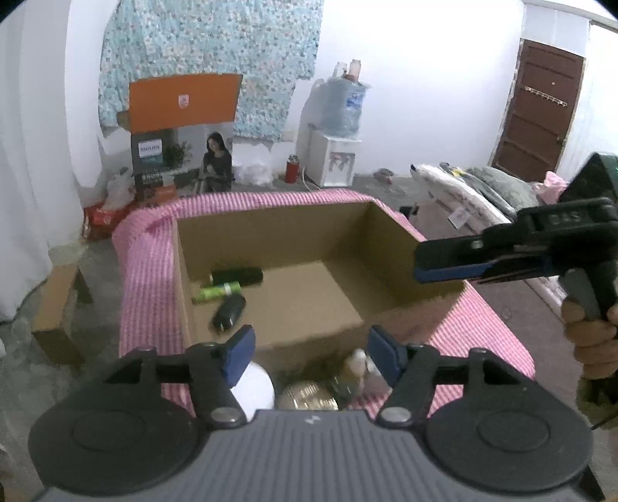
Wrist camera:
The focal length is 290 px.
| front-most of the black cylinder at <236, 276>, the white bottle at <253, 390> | the white bottle |
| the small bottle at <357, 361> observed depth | 244mm |
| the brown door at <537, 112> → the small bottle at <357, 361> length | 3311mm |
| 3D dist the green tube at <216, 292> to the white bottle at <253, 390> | 218mm |
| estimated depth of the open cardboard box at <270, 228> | 418mm |
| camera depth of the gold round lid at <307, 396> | 259mm |
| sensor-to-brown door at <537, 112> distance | 1994mm |
